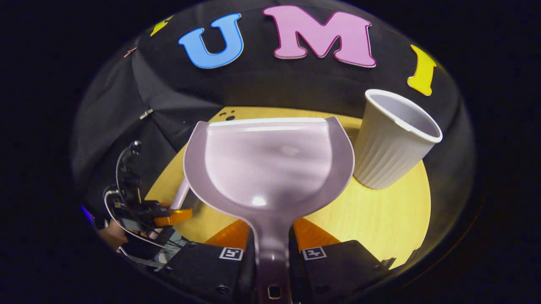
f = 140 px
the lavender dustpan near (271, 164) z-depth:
159 mm.
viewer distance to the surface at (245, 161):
163 mm.
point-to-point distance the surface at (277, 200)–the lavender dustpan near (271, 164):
48 mm.
